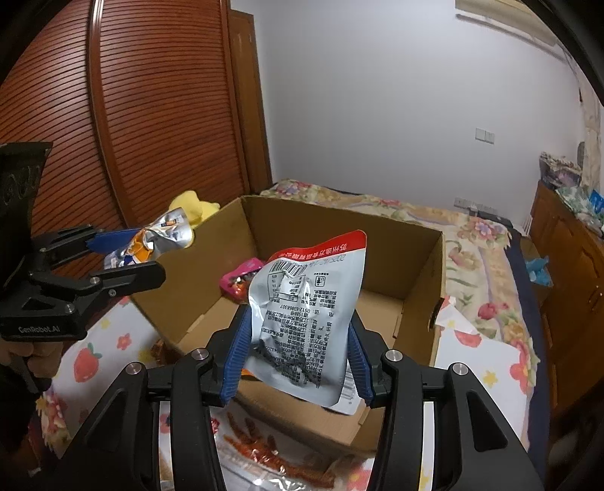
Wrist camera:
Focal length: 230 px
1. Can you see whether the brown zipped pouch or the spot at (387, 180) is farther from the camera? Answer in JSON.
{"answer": null}
2. Give a pixel on the open cardboard box, and its distance along the optical axis in cm. Answer in JSON.
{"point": [423, 294], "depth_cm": 22.4}
3. Give a pixel on the pink packet, and its distance along the optical axis in cm. Answer in JSON.
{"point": [241, 280], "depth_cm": 35.5}
4. I'd like the distance from the camera to the floral bedspread at (467, 274). In cm, please. Answer in JSON.
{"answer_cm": 70.8}
5. Locate a grey pouch and estimate the distance from the camera (cm). Answer in JSON.
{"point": [307, 320], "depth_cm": 10.2}
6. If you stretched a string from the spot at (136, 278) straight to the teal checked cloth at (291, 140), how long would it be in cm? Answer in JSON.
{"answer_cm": null}
